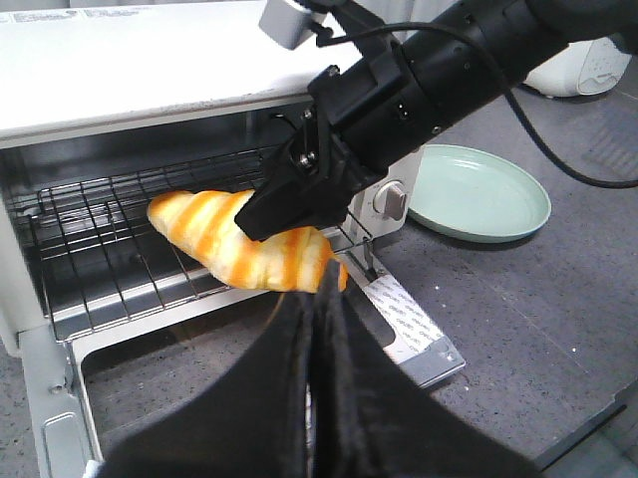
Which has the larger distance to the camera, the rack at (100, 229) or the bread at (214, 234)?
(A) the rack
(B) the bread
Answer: (A)
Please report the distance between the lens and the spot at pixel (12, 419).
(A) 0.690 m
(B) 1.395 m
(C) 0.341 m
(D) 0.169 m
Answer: (C)
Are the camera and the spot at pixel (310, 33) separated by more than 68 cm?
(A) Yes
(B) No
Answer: (B)
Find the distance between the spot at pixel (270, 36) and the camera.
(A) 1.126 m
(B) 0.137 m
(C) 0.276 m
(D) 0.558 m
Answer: (C)
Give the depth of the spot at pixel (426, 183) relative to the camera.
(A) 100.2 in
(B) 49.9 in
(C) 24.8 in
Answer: (C)
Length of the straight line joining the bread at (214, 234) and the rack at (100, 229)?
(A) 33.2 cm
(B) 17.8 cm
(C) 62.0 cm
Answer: (B)
